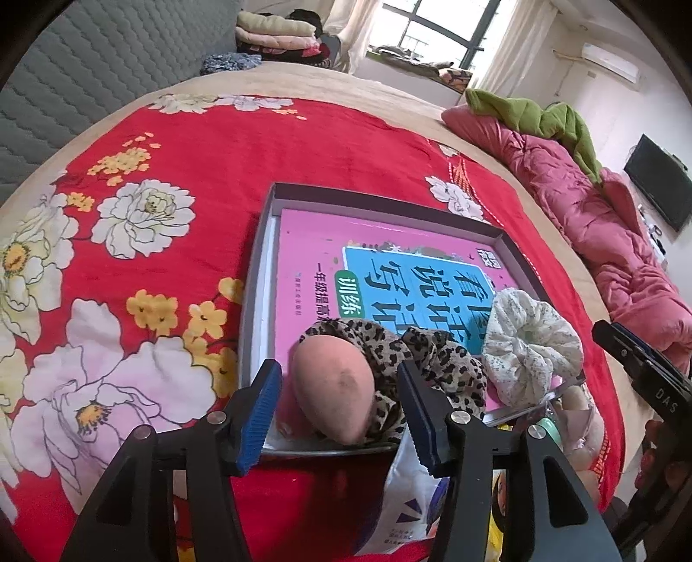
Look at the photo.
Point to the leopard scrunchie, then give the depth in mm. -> <436, 362>, 153mm
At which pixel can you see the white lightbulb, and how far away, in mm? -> I don't see any white lightbulb in this image.
